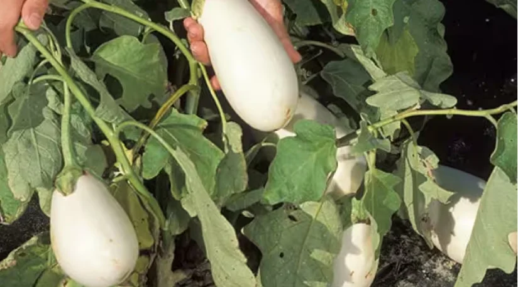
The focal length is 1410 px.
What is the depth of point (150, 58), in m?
1.504
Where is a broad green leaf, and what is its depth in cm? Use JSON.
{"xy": [418, 184], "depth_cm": 154.9}
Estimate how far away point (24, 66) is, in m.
1.458
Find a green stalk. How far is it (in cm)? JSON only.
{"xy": [102, 125], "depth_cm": 145.3}
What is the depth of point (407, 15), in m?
1.551
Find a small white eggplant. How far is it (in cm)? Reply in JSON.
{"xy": [344, 156], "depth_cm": 159.5}
